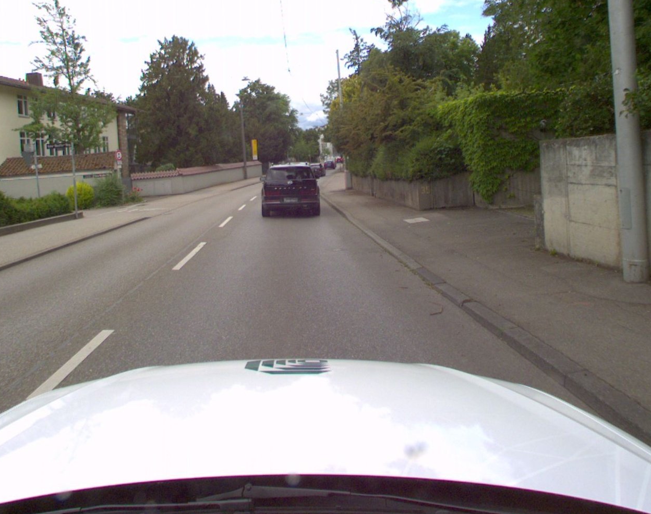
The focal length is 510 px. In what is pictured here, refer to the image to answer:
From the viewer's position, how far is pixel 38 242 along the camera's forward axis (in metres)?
12.2

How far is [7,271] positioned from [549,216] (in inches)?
351

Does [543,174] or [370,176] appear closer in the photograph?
[543,174]

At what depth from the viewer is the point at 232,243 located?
1039 cm

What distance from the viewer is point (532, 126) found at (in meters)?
13.0

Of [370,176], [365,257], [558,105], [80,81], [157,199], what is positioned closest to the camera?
[558,105]

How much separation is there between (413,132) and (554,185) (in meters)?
9.74

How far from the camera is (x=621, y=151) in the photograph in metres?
5.56

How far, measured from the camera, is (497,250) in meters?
8.17

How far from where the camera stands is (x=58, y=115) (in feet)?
114

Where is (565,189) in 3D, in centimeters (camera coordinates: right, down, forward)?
(321, -94, 713)

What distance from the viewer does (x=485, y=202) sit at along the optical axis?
1383 centimetres

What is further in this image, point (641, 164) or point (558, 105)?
point (558, 105)

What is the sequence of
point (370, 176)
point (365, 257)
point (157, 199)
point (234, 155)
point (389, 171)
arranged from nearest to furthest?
point (365, 257) → point (389, 171) → point (370, 176) → point (157, 199) → point (234, 155)

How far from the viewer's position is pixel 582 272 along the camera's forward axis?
6.37 metres

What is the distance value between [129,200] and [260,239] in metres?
20.5

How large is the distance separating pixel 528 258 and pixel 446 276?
4.25 feet

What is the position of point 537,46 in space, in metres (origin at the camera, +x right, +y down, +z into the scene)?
(3.48, -3.45, 8.28)

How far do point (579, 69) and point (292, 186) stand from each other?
16315mm

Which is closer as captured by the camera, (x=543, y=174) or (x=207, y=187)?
(x=543, y=174)

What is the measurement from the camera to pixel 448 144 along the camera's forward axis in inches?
568

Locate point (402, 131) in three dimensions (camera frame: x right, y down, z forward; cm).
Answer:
(249, -411, 1658)

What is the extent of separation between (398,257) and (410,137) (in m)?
8.22
